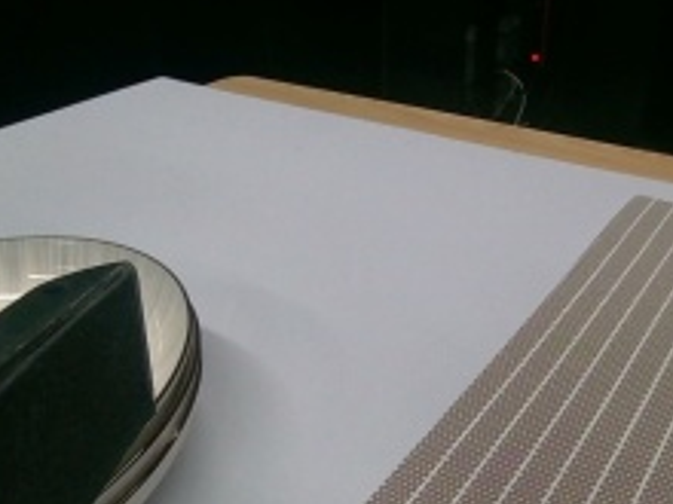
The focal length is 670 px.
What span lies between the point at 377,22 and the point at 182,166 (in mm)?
1107

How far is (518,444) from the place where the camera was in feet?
0.76

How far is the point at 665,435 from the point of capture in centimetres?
22.5

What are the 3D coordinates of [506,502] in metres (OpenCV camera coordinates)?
(0.056, 0.083, 0.211)

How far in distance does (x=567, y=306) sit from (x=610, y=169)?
0.681 feet

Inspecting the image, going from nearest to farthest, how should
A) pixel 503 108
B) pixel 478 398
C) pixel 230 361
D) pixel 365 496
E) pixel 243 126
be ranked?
pixel 365 496
pixel 478 398
pixel 230 361
pixel 243 126
pixel 503 108

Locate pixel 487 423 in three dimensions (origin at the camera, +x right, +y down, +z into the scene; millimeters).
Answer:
(57, 64, 242)

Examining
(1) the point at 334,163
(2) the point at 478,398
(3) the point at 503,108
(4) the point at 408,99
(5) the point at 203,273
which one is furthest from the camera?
(3) the point at 503,108

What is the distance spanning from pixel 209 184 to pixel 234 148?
0.197ft

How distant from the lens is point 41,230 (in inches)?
16.30

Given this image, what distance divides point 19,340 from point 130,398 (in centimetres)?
1.8

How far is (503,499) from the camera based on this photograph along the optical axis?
0.21 meters

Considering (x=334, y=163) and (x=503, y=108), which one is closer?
(x=334, y=163)

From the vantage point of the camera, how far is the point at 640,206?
1.228 ft

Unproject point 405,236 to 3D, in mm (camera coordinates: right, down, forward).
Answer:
(40, -8, 373)

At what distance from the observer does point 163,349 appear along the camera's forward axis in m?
0.26

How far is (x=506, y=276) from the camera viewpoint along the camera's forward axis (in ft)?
1.08

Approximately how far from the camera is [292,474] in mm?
236

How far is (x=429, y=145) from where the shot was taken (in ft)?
1.59

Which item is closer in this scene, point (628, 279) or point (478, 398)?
point (478, 398)

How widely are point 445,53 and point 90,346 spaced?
5.174 feet

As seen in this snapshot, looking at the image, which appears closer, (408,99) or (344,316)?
(344,316)

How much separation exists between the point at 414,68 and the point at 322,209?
1253 millimetres
